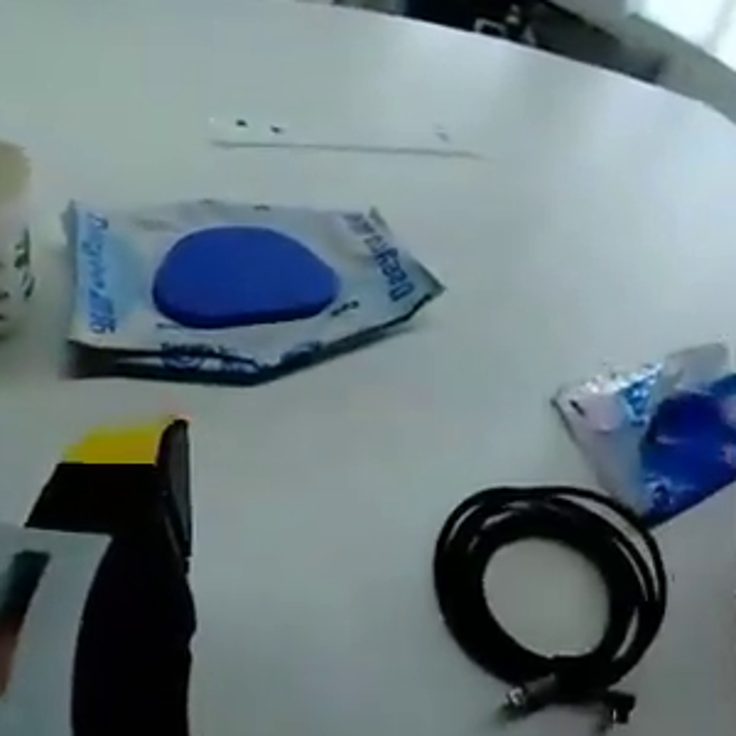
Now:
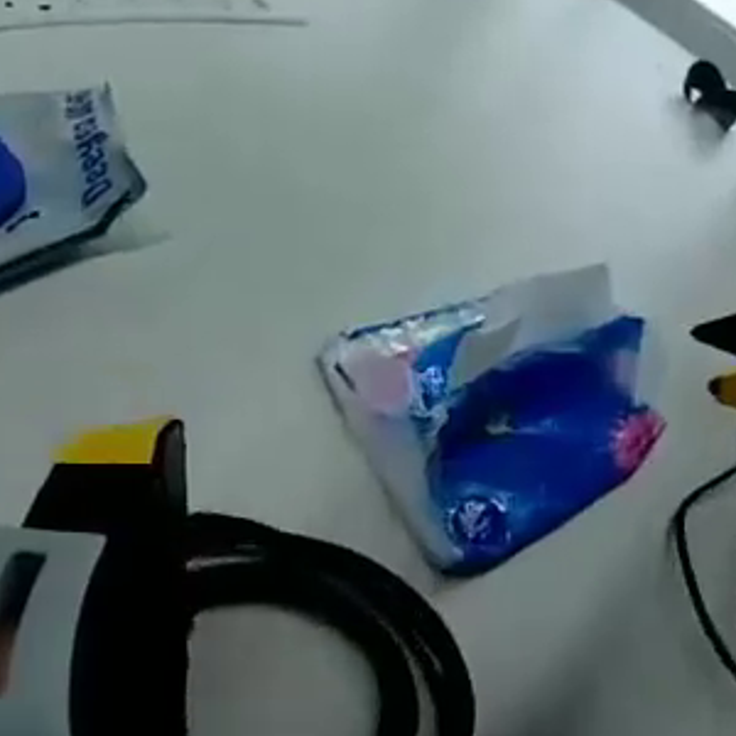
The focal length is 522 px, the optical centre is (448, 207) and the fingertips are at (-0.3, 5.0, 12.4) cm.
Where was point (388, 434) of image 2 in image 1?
[606, 442]
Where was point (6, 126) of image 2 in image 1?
[305, 236]
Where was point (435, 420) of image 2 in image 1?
[645, 424]
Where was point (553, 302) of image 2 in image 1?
[697, 364]
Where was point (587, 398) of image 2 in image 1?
[712, 425]
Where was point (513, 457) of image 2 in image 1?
[672, 457]
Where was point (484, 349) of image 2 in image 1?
[663, 386]
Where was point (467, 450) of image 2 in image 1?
[648, 452]
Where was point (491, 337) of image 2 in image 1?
[667, 379]
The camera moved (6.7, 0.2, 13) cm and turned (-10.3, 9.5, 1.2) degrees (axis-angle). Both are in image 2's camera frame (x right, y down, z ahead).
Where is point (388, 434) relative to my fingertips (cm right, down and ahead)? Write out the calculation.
Same point in image 1: (606, 442)
Lens distortion: too large to triangulate
Depth ≈ 17.0 cm
Right of the camera ≈ -2.1 cm
Down from the camera ≈ 7.9 cm
From the fingertips = (right, down, depth) - fingertips = (-2.1, 7.9, 17.0) - (-0.3, 5.0, 12.4) = (-1.8, 2.9, 4.6) cm
Between the fingers? no
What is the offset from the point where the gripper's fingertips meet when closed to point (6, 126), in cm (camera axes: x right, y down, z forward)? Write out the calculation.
Same point in image 1: (305, 236)
Lens distortion: too large to triangulate
Depth ≈ 18.4 cm
Right of the camera ≈ -21.7 cm
Down from the camera ≈ -4.0 cm
From the fingertips = (right, down, depth) - fingertips = (-21.7, -4.0, 18.4) - (-0.3, 5.0, 12.4) = (-21.4, -9.0, 6.0) cm
Between the fingers? no
